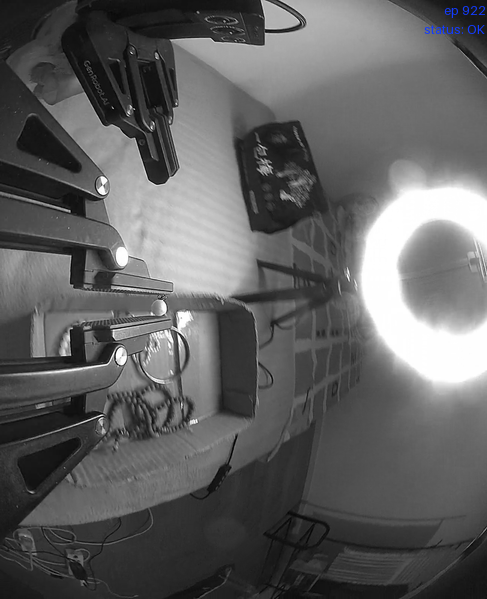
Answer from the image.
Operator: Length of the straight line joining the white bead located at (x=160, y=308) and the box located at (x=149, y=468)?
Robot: Approx. 7.2 inches.
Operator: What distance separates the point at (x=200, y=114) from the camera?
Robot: Approx. 14.0 inches.
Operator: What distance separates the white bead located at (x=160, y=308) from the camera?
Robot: Approx. 5.0 inches.
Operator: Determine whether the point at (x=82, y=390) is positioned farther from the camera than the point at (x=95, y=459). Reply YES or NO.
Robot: NO.
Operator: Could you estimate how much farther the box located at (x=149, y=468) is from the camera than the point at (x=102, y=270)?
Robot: Approx. 4.2 inches.
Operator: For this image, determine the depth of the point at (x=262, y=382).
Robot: Approx. 16.6 inches.
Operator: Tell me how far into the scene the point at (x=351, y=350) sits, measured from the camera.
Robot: Approx. 41.5 inches.
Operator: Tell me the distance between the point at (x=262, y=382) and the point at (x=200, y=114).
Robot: Approx. 22.0 inches.
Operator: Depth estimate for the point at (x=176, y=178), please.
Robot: Approx. 12.3 inches.
